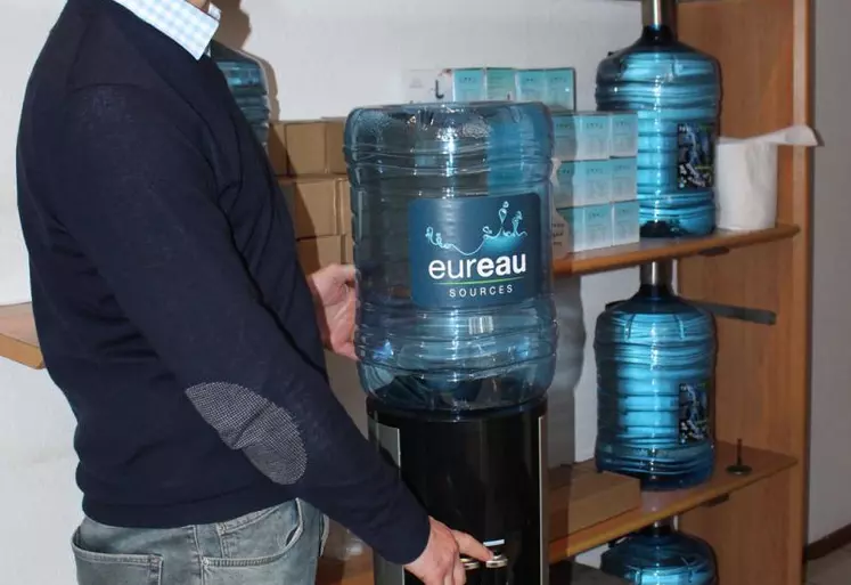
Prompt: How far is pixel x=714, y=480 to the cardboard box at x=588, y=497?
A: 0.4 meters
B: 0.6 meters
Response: A

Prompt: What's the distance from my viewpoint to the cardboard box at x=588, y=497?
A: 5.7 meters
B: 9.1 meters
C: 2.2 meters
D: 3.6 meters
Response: D

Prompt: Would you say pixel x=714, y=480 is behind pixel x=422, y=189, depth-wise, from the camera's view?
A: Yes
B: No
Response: A

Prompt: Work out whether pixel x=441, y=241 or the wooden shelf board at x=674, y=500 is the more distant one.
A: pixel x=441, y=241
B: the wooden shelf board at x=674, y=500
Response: B

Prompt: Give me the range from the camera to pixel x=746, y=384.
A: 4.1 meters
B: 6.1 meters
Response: A

